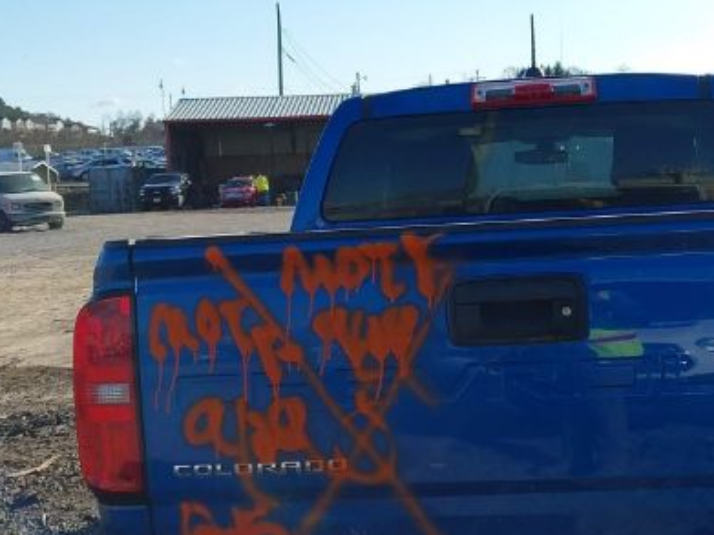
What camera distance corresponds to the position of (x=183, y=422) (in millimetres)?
2832

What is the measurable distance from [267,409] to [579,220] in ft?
2.95

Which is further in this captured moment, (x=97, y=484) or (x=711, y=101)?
(x=711, y=101)

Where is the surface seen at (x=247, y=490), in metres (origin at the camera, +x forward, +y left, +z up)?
(2.83, 0.27, -0.56)

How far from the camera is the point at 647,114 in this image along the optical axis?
4.32 m

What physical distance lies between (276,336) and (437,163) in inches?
75.7

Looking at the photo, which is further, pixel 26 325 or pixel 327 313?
pixel 26 325

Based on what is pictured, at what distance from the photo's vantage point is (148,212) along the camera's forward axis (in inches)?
2049

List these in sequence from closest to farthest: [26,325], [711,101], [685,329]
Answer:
[685,329] → [711,101] → [26,325]

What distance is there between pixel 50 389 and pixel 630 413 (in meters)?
7.85

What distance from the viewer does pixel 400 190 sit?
4514 mm

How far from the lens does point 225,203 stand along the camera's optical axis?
5148 cm

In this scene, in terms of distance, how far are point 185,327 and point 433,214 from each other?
71.0 inches

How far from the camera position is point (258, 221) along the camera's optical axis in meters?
33.8

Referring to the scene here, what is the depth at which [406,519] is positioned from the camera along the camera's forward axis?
275cm

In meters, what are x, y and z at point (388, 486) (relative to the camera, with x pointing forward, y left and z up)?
(2.74, -0.08, -0.54)

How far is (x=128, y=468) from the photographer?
2.88m

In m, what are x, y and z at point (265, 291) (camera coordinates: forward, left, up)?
(2.75, 0.22, -0.06)

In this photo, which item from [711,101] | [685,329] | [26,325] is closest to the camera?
[685,329]

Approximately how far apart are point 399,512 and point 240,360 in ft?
1.77

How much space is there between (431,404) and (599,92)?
80.7 inches

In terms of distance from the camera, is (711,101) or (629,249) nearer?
(629,249)

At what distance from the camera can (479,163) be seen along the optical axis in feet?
14.7
